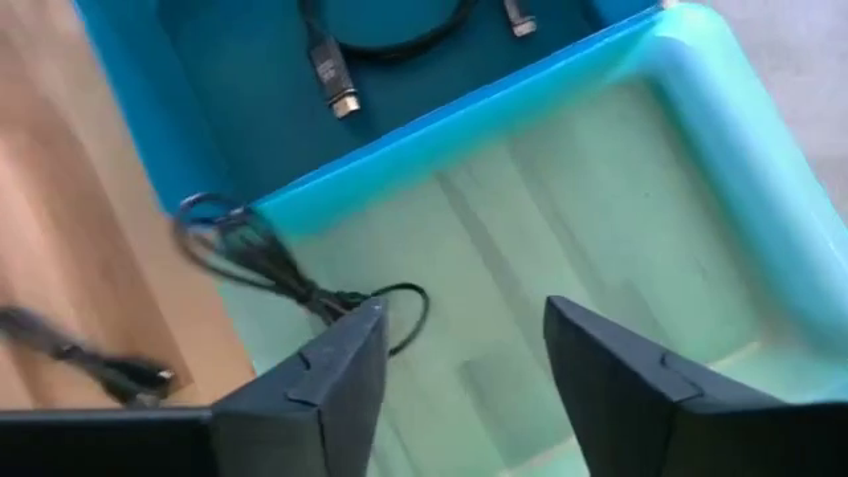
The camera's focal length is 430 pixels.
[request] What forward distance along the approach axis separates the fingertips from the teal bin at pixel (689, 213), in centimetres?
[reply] approx. 14.4 centimetres
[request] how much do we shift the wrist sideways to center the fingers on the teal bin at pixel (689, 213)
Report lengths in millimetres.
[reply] right by 140 millimetres
